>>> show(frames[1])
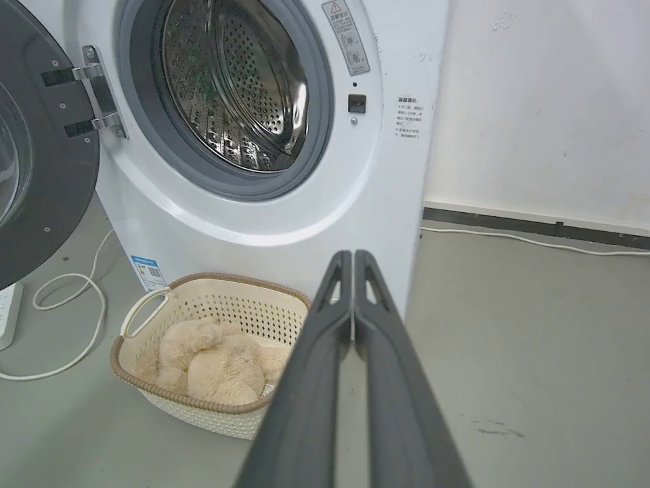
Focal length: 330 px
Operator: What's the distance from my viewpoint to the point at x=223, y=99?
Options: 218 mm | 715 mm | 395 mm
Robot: 715 mm
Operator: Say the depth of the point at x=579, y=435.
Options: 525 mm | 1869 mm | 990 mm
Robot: 525 mm
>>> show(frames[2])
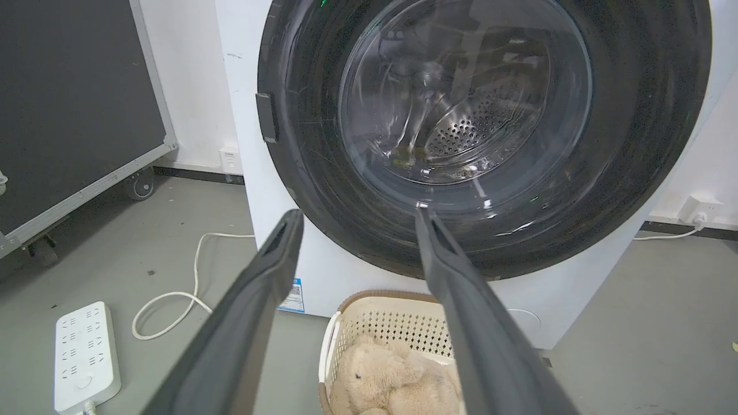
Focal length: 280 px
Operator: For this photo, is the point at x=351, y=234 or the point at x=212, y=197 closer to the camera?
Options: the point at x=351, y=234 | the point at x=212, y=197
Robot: the point at x=351, y=234
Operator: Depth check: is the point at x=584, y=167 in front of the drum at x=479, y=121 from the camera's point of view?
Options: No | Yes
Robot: Yes
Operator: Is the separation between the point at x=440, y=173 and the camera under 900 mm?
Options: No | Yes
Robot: Yes
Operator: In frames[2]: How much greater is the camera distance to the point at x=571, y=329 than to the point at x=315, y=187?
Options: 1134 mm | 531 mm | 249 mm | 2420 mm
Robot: 249 mm
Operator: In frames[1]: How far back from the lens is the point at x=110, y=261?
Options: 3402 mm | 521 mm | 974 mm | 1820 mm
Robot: 974 mm
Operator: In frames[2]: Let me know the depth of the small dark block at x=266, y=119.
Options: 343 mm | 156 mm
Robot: 343 mm
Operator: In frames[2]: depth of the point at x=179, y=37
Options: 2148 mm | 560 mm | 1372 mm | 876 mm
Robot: 876 mm
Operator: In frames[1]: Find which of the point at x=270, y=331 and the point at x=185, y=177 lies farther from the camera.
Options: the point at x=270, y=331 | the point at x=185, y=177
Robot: the point at x=270, y=331
